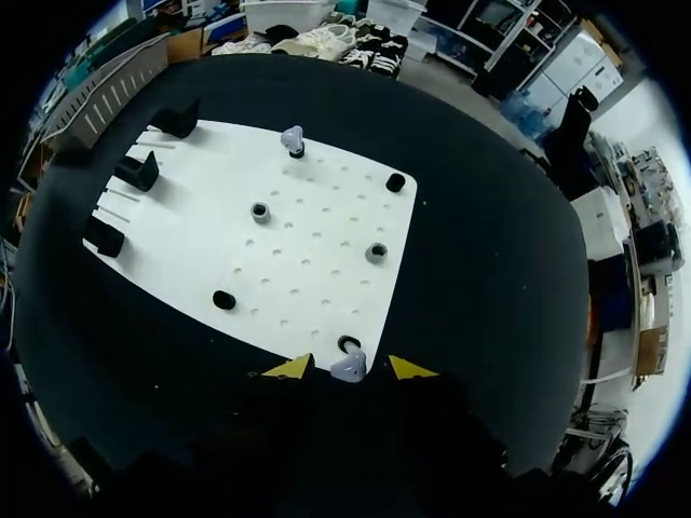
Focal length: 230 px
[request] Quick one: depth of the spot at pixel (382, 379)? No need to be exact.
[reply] 143 mm
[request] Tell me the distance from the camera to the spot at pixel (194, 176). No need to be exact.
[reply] 139 mm
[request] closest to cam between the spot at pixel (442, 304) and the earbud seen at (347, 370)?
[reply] the earbud seen at (347, 370)
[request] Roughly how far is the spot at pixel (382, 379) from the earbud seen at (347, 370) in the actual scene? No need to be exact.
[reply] 54 mm
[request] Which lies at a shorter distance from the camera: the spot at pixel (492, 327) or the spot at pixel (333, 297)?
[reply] the spot at pixel (333, 297)
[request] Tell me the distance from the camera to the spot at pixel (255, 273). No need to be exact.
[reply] 135 mm
